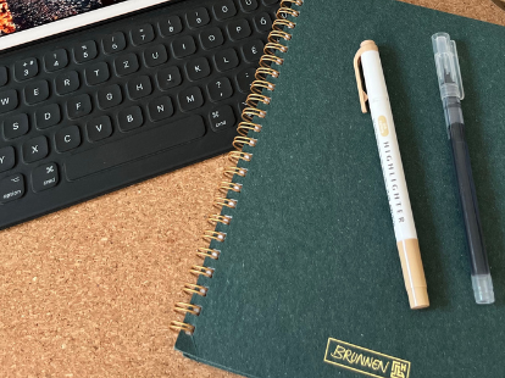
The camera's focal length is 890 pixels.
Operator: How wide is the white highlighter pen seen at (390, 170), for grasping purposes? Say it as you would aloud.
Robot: one centimetre
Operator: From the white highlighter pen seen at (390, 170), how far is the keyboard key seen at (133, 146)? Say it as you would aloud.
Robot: fourteen centimetres
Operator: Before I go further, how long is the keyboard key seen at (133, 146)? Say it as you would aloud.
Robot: eight centimetres
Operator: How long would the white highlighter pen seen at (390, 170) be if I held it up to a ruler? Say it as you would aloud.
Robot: fourteen centimetres
